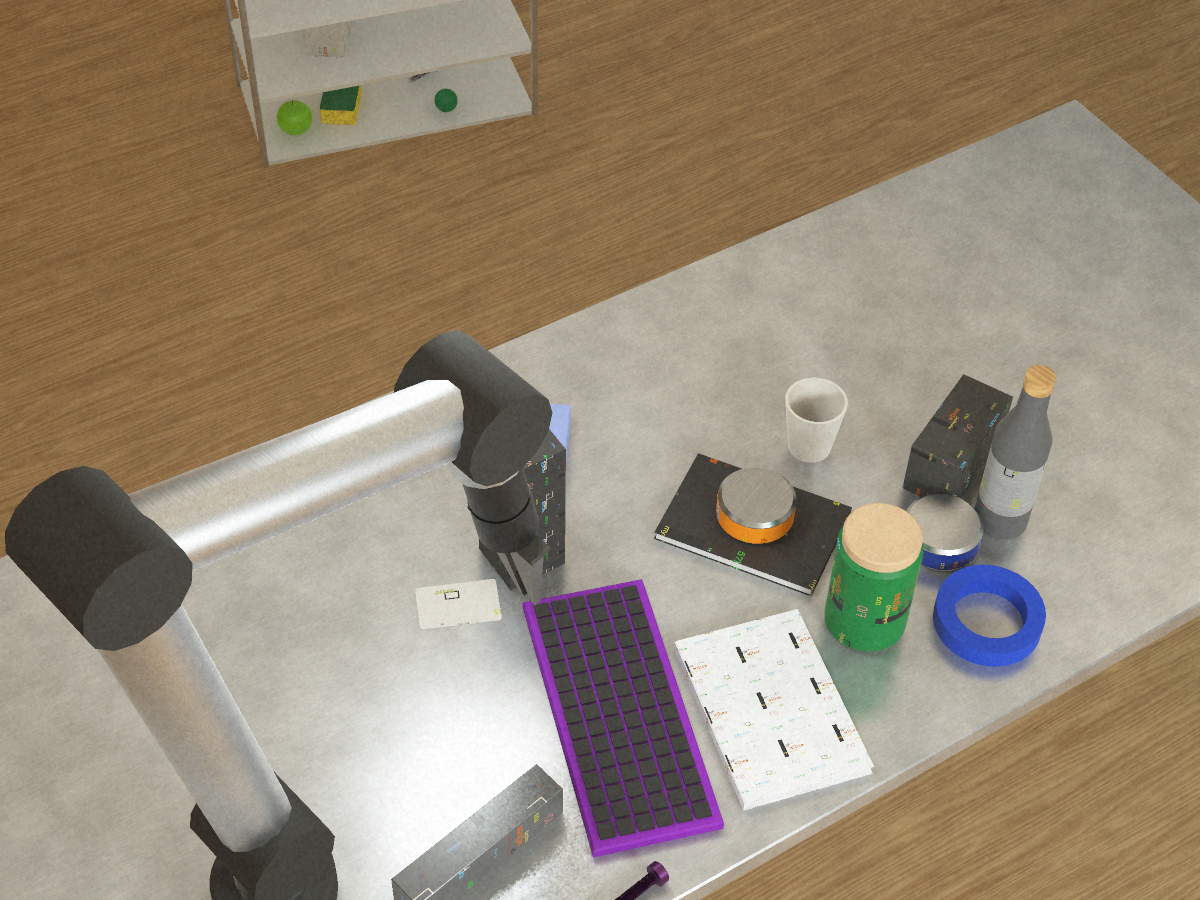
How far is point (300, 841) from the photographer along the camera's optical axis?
5.505ft

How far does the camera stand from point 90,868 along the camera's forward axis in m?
1.821

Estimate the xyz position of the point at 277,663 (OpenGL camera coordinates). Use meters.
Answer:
(-0.331, -0.219, -1.976)

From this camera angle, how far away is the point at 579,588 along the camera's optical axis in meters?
2.045

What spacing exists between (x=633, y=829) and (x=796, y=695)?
229mm

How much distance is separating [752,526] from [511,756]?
362mm

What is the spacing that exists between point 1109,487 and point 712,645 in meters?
0.508

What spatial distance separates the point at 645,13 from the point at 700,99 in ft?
0.911

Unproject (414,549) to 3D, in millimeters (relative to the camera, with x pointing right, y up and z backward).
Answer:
(-200, -107, -2075)

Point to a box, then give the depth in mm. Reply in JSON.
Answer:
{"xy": [956, 440], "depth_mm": 2091}

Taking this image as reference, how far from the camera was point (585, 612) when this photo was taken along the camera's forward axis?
200.4cm

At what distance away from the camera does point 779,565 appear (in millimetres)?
2055

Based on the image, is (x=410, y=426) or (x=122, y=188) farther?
(x=122, y=188)

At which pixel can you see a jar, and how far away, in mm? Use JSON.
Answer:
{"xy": [874, 577], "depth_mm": 1898}

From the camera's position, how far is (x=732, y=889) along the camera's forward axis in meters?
2.537

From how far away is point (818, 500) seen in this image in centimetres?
211.4

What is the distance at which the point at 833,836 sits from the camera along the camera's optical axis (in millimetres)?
2591

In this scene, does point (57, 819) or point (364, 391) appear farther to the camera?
point (364, 391)

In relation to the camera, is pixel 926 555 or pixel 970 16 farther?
pixel 970 16
